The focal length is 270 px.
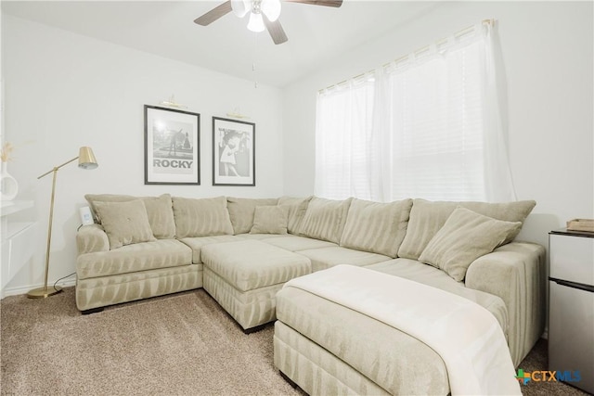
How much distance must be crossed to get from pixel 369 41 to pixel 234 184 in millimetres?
2524

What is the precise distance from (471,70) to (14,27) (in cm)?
423

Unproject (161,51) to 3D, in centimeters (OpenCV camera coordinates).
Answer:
(-163, -176, 324)

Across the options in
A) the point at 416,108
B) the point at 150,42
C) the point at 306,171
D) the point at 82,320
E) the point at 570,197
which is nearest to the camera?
the point at 570,197

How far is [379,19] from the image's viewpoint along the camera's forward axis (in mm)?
2629

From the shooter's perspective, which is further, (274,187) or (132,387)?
(274,187)

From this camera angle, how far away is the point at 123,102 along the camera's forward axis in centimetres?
316

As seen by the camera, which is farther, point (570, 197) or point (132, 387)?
point (570, 197)

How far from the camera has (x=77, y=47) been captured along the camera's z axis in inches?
114

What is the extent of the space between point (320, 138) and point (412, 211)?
1764 mm

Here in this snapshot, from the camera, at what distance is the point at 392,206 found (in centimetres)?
244

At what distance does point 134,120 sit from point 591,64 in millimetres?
4071

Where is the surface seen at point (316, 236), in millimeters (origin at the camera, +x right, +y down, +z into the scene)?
(215, 440, 3051)

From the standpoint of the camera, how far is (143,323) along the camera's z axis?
6.77ft

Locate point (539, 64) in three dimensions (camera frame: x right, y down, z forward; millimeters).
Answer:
(1691, -931, 1885)

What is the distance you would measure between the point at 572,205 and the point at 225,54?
3.57 meters

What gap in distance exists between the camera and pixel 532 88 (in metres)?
1.92

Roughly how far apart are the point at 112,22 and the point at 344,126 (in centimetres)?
264

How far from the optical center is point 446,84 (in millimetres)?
2355

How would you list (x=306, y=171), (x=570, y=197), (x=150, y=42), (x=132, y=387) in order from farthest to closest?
(x=306, y=171) > (x=150, y=42) > (x=570, y=197) > (x=132, y=387)

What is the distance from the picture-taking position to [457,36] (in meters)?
2.28

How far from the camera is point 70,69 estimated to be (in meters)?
2.88

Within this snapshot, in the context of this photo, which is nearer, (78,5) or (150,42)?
(78,5)
